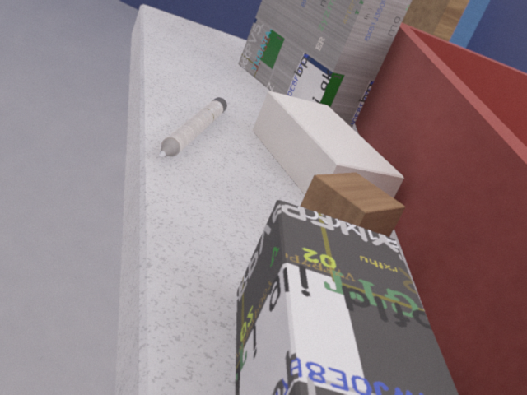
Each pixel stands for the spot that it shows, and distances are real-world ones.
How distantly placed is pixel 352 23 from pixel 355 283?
275 mm

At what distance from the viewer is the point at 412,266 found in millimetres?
314

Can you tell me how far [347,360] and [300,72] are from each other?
33.3cm

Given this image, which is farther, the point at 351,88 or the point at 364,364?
the point at 351,88

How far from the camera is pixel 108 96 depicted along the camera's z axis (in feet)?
7.809

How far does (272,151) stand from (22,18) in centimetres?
268.6

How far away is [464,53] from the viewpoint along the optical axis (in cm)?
50.1

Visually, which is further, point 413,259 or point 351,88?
point 351,88

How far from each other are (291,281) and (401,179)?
0.178m

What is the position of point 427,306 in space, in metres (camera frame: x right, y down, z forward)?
(0.068, 0.045, 0.285)

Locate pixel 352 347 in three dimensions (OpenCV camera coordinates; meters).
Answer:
(0.021, 0.036, 0.166)

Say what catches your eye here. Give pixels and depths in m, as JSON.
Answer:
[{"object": "pen", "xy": [192, 127], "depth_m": 0.345}]

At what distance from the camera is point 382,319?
184 millimetres

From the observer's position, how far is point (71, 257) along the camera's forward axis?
1.468 metres

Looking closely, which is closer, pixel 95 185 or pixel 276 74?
pixel 276 74

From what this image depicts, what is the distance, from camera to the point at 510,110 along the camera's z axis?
20.45 inches

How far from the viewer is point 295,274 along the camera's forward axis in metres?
0.188

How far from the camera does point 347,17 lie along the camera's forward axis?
437 millimetres
